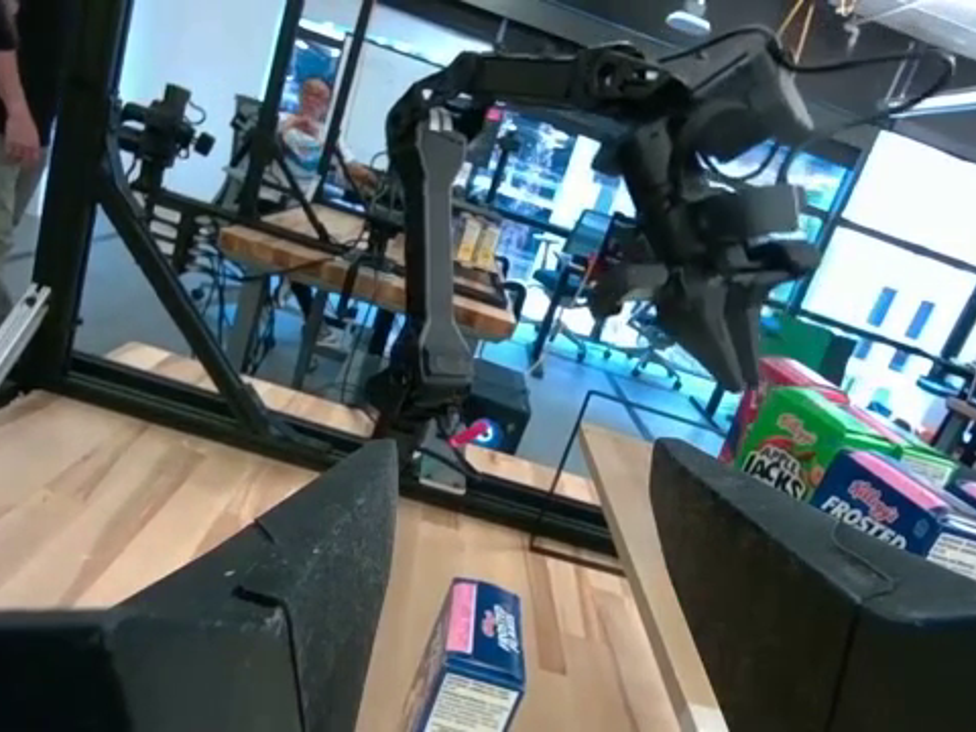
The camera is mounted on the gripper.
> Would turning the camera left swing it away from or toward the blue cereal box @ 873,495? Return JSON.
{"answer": "away from"}
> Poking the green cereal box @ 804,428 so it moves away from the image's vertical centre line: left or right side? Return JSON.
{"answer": "left"}
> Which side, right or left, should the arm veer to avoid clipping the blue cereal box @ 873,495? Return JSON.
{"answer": "left"}
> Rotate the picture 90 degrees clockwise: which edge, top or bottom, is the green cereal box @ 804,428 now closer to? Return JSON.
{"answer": "bottom"}
